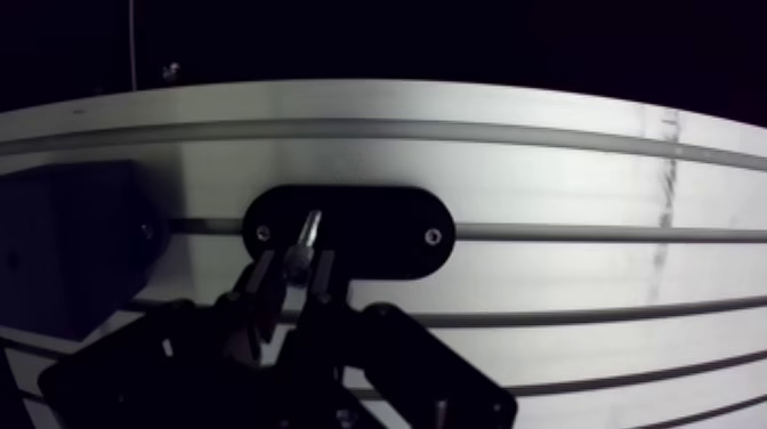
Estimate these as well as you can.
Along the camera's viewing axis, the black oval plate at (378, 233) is 207 mm out.
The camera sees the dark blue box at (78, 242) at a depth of 163 mm.
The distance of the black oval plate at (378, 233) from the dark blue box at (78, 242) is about 142 mm.
